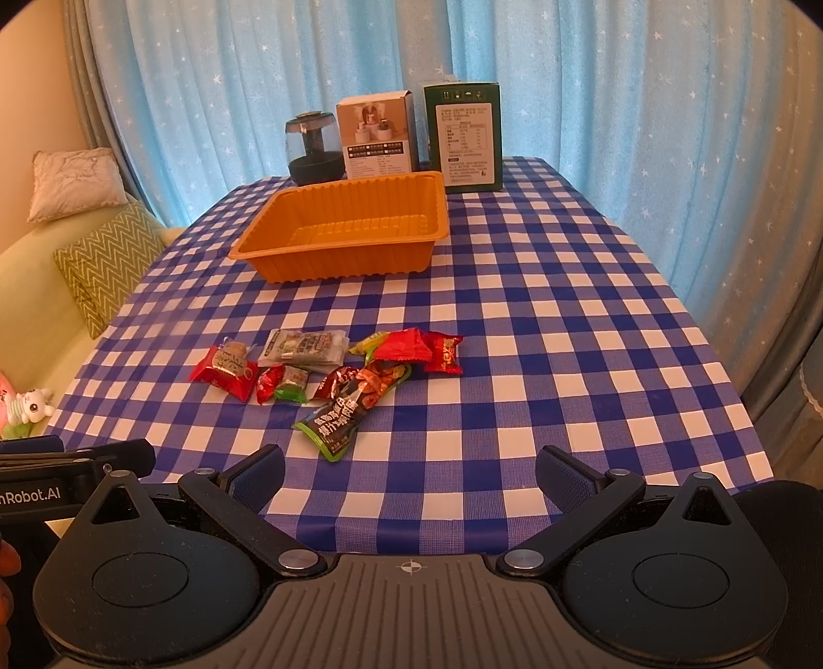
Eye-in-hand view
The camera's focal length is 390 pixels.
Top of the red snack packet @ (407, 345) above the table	0.032 meters.
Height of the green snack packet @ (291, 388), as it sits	0.017 meters.
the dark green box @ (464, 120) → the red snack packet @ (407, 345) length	0.458 meters.
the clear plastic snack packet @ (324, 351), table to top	0.020 meters.
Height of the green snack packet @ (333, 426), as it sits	0.024 meters.
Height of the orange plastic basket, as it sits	0.061 meters.
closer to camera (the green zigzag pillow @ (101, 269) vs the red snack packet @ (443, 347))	The red snack packet.
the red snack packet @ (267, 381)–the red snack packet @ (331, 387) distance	0.061 meters.
